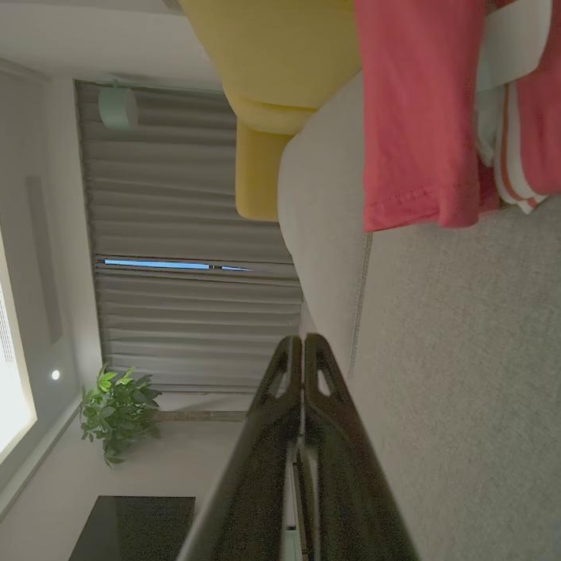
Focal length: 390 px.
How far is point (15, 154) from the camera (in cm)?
290.2
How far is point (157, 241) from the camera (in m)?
3.709
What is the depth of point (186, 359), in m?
4.188
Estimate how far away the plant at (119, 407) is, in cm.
334.5
